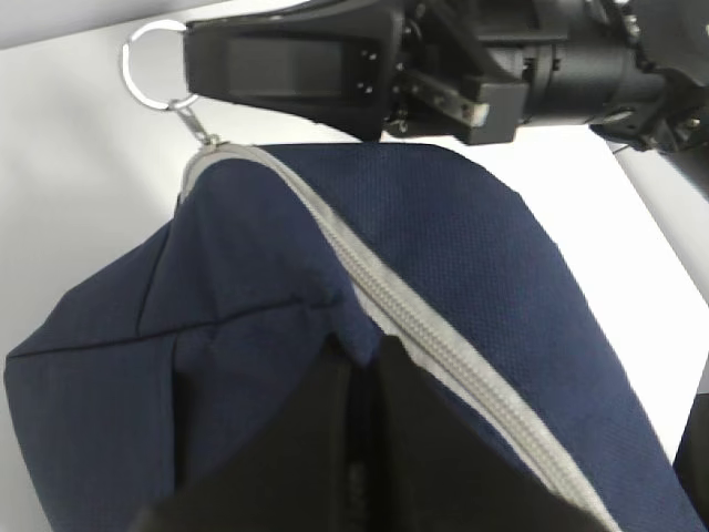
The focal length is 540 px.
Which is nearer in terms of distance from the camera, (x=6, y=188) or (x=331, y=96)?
(x=331, y=96)

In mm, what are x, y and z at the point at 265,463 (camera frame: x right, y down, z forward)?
(-11, 27, 69)

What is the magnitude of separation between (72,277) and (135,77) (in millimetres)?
138

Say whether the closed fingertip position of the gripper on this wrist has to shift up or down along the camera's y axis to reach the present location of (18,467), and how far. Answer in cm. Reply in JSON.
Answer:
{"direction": "down", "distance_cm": 7.6}

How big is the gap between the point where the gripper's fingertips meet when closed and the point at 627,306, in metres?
0.520

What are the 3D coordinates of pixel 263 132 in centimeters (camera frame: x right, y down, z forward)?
(-6.6, -8.3, 39.6)

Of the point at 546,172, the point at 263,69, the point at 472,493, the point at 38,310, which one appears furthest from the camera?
the point at 546,172

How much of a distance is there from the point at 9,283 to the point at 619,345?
20.15 inches

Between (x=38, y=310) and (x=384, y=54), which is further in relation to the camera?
(x=38, y=310)

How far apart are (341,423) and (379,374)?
18 mm

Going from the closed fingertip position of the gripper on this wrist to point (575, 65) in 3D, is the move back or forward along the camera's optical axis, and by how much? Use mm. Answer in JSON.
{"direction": "forward", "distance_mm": 96}

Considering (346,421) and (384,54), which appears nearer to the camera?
(346,421)

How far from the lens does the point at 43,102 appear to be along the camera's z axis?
1.069 feet

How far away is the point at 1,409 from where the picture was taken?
27.4cm

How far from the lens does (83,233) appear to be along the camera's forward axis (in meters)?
0.317

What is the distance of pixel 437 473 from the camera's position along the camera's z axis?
69mm

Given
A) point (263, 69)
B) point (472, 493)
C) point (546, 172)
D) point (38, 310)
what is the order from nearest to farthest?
point (472, 493) → point (263, 69) → point (38, 310) → point (546, 172)

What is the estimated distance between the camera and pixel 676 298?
0.611 m

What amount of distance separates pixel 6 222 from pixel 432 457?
1.000ft

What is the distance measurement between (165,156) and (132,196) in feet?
0.116

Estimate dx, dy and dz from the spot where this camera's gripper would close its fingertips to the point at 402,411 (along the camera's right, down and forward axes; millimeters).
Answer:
(5, -6, -35)

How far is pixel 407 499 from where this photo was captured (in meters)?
0.062

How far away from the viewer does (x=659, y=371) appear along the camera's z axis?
55.9cm

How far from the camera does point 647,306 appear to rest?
0.578m

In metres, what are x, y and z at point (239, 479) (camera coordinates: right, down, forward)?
(-0.014, 0.027, 0.065)

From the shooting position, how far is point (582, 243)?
54.8cm

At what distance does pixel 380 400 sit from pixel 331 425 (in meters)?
0.013
